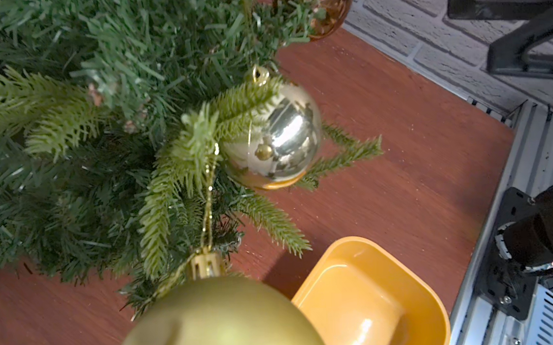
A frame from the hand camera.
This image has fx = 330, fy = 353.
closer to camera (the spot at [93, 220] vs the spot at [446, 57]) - the spot at [93, 220]
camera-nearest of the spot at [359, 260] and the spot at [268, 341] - the spot at [268, 341]
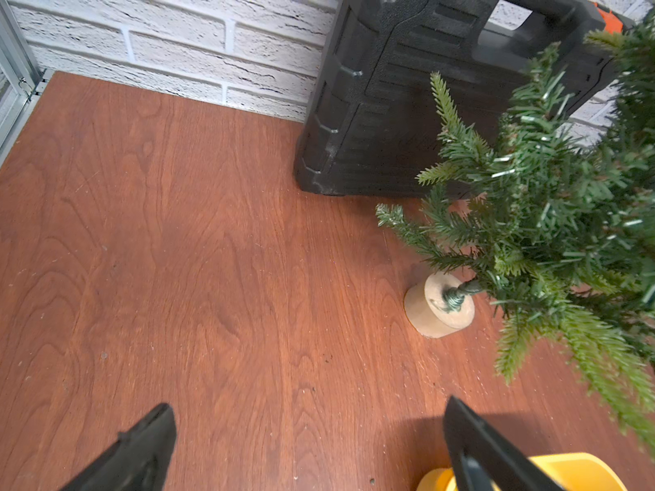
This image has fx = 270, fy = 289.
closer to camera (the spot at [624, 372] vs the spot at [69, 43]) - the spot at [624, 372]
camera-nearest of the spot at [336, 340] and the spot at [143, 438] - the spot at [143, 438]
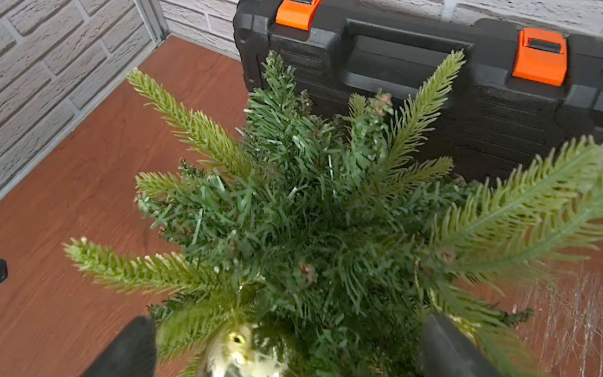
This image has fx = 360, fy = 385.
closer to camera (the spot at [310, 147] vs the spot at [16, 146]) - the spot at [310, 147]
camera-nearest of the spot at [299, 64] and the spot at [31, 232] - the spot at [299, 64]
